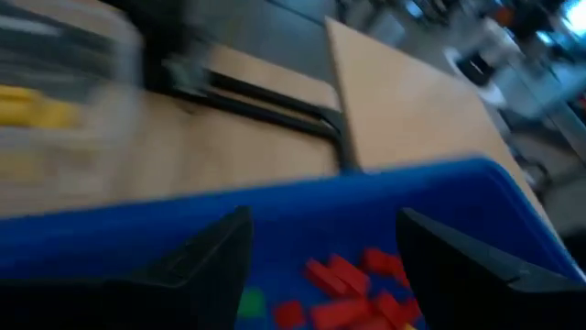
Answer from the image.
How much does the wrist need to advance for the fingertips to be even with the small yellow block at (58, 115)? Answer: It's 0.298 m.
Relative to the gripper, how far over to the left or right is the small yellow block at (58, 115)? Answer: About 0.332 m to the left, I think.
